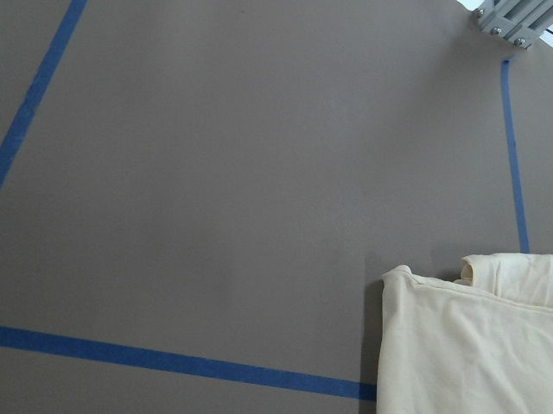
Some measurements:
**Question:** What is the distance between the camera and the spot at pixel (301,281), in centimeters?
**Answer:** 26.9cm

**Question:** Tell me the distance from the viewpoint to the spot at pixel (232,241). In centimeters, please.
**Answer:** 26.4cm

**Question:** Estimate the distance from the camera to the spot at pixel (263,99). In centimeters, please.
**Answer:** 31.1cm

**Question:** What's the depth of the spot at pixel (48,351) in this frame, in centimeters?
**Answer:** 21.2cm

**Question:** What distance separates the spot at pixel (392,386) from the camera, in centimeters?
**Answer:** 25.3cm

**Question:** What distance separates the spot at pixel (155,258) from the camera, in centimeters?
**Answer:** 24.6cm

